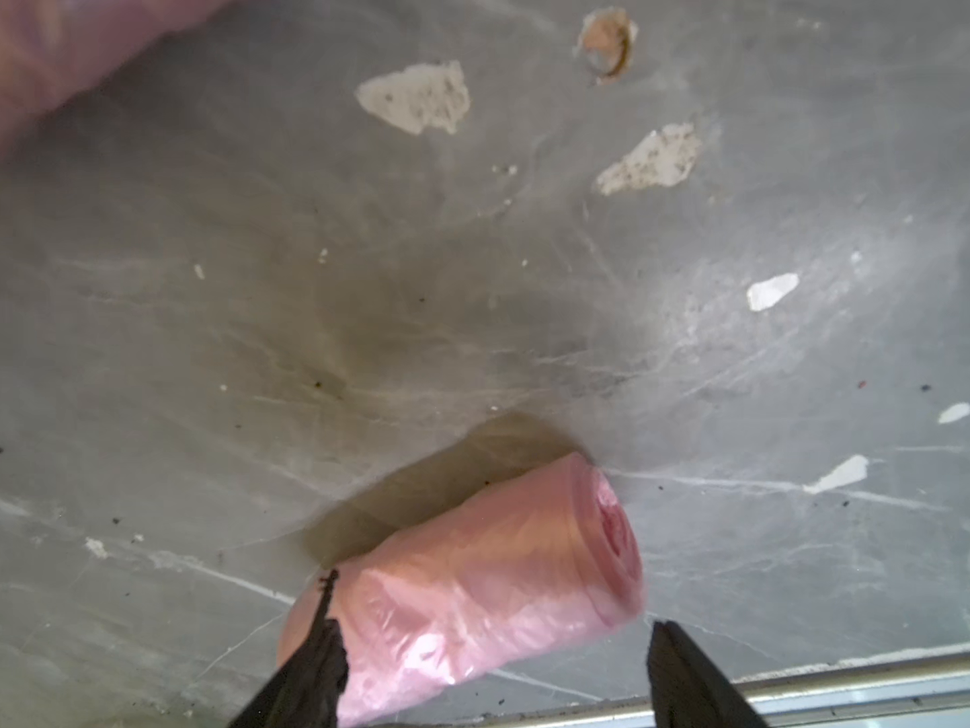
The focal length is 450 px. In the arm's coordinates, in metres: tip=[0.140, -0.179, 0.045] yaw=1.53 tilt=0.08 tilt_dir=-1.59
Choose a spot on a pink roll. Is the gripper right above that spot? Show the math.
Pink roll: at (439, 634)
Spot straight below the gripper: (493, 605)
Error right in the picture ~ -0.014 m
Error up in the picture ~ -0.012 m
Picture right, in the arm's axes = (cos(yaw), sin(yaw)) = (cos(1.53), sin(1.53)) = (0.041, 0.999)
Picture up, in the arm's axes = (-sin(yaw), cos(yaw)) = (-0.999, 0.041)
Move = error right * picture right + error up * picture up = -0.014 * (0.041, 0.999) + (-0.012) * (-0.999, 0.041) = (0.011, -0.014) m
New position = tip + move = (0.140, -0.179) + (0.011, -0.014) = (0.151, -0.193) m
Length of the move = sqrt(0.011**2 + (-0.014)**2) = 0.018 m
Lined up (within 0.02 m)? 0.018 < 0.02, so yes
